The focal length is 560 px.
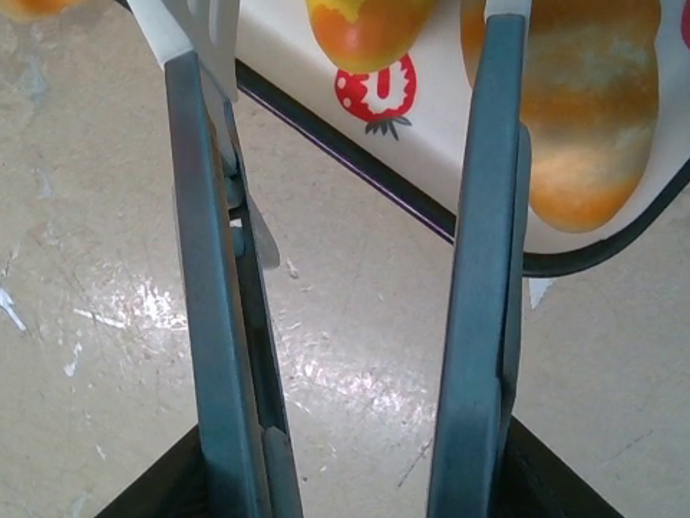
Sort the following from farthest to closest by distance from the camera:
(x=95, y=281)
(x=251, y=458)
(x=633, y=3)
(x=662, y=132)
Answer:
(x=95, y=281), (x=662, y=132), (x=633, y=3), (x=251, y=458)

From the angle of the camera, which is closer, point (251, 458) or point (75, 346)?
point (251, 458)

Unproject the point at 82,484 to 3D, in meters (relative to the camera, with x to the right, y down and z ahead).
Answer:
(-0.132, 0.113, 0.283)

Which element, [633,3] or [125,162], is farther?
[125,162]

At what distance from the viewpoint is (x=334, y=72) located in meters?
0.209

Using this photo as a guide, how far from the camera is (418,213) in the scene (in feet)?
0.677

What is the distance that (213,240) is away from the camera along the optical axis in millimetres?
88

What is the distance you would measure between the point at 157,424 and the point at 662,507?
0.735 ft

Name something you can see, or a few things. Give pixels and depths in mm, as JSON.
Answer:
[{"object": "ridged loaf", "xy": [593, 98], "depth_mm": 164}, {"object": "strawberry-print tray", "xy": [428, 125], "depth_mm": 208}]

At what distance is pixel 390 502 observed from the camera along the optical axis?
253 mm

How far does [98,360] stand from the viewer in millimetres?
264

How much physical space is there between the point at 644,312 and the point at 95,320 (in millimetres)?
234

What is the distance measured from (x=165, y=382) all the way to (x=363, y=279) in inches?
4.19

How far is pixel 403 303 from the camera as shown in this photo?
0.230 m

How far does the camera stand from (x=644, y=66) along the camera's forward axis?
16.5 cm

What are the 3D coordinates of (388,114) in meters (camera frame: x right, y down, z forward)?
(0.016, -0.054, 0.210)

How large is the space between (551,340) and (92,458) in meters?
0.224

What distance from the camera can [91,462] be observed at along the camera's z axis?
279 millimetres
